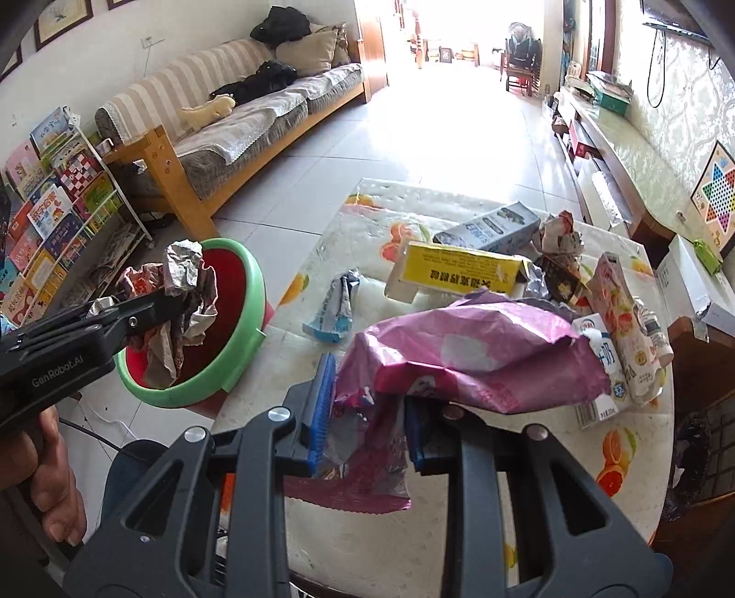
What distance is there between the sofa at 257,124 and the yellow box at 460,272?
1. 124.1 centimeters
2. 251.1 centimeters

1. 124.1 centimeters

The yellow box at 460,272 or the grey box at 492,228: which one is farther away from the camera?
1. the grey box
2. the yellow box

1. the grey box

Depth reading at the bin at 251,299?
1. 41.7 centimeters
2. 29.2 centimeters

2. 29.2 centimeters

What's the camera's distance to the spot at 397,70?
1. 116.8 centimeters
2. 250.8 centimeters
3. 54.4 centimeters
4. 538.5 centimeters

2. 250.8 centimeters

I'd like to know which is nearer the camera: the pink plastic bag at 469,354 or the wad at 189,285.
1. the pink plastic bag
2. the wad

1. the pink plastic bag

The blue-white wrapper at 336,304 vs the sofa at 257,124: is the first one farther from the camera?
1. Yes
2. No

2. No

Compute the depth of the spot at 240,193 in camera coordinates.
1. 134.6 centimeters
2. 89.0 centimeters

1. 134.6 centimeters

